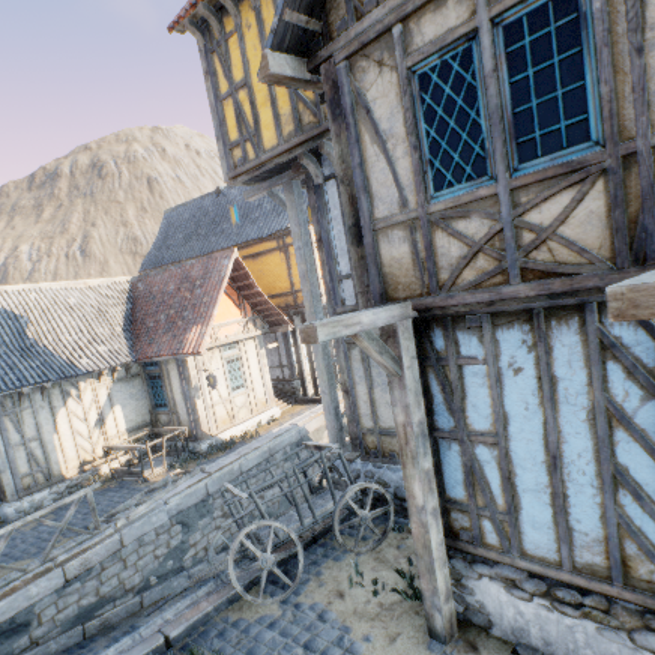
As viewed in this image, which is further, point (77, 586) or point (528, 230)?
point (77, 586)

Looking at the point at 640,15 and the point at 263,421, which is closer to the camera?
the point at 640,15

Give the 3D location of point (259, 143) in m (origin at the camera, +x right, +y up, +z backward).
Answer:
(-1.31, 3.36, -9.10)

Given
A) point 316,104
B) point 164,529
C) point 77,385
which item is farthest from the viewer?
point 77,385

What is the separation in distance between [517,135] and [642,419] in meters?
2.71

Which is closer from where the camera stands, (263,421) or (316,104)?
(316,104)

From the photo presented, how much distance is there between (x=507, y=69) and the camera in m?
4.53

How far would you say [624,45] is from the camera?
3946mm

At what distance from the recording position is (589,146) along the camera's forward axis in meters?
4.19

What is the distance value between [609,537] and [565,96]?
3.94m

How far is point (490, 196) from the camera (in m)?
4.77

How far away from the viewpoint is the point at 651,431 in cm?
435

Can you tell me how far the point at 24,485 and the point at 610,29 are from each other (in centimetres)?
1501

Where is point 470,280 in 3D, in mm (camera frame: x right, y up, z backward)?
(1416, 454, -5052)

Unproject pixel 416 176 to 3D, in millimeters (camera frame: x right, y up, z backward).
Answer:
(898, 1547, -5254)

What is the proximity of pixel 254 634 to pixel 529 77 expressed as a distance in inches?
279

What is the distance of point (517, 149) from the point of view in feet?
15.0

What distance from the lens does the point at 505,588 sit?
5.51 m

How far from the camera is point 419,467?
18.0ft

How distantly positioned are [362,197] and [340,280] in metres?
3.45

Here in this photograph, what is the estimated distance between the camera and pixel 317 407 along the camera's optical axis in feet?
61.8

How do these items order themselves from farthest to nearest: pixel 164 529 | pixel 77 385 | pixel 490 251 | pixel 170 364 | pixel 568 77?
pixel 170 364 → pixel 77 385 → pixel 164 529 → pixel 490 251 → pixel 568 77

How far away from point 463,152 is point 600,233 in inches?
57.9
